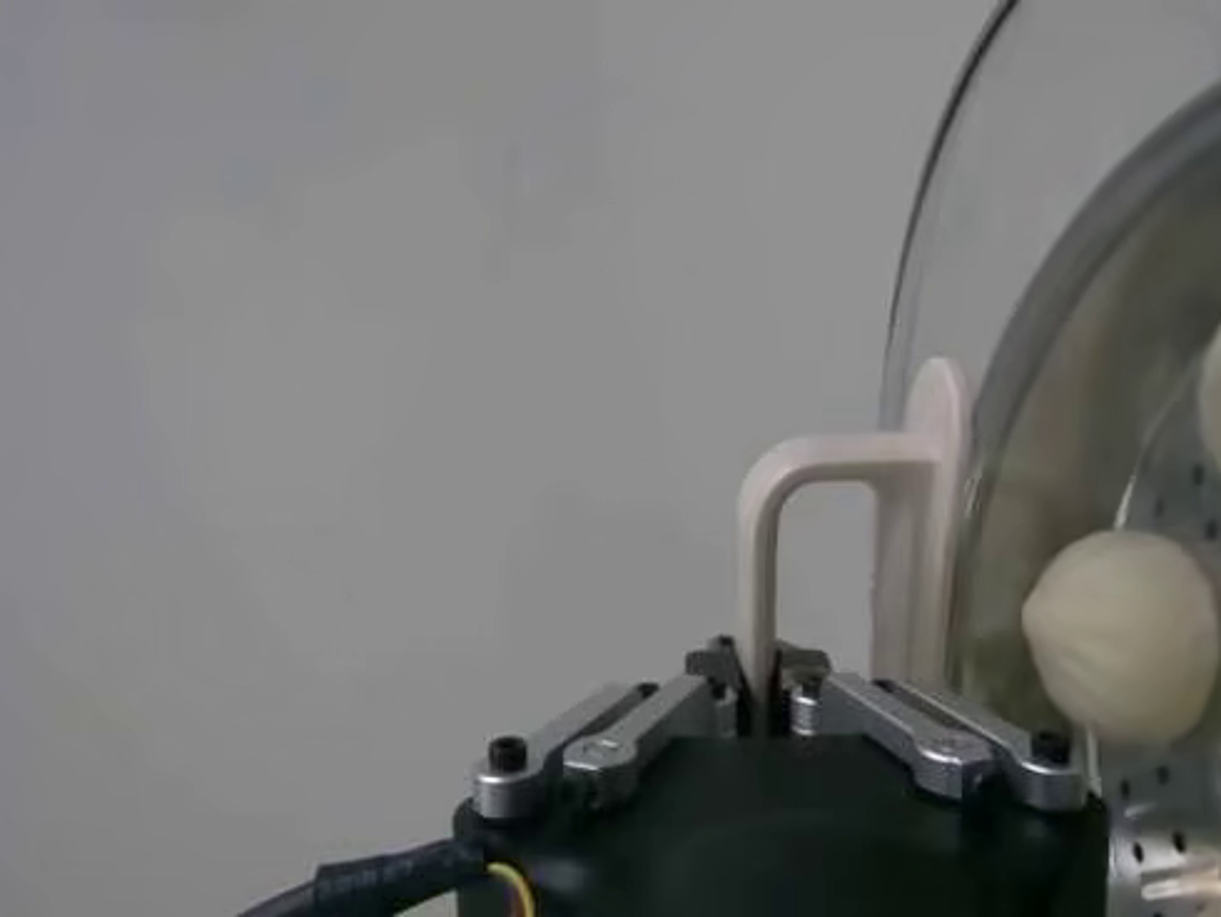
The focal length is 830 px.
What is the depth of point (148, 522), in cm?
55.0
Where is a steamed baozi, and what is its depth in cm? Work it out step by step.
Location: (1122, 631)
Edges: (1122, 532), (1122, 743)
Apparent size = 743 − 532 = 211 px
Real size ≈ 7.4 cm
Distance from the camera = focal length × real size ÷ apparent size = 830 × 7.4 ÷ 211 = 29.1 cm
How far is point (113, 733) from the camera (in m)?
0.577
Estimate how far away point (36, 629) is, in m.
0.562
